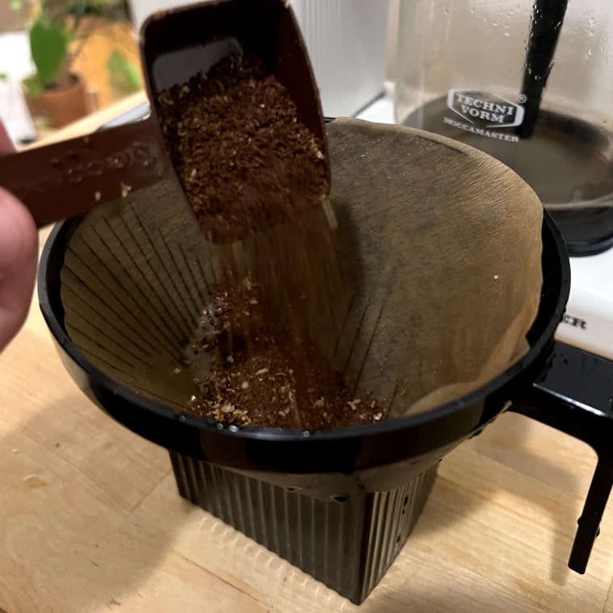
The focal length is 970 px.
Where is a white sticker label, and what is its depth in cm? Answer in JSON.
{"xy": [485, 109], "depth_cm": 44.3}
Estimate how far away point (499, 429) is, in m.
0.438
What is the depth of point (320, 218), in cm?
38.8
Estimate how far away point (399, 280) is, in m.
0.398
